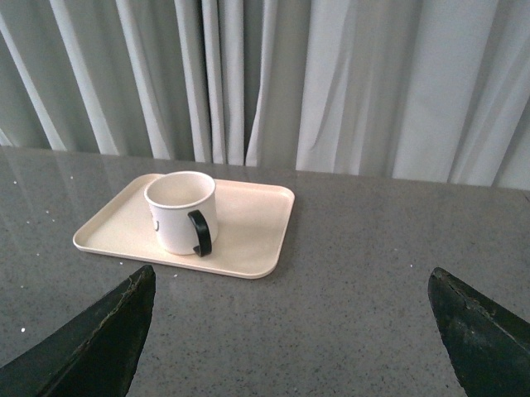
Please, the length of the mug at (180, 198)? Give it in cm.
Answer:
12.1 centimetres.
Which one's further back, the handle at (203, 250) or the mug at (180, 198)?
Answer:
The mug.
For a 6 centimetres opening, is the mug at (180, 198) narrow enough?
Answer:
No.
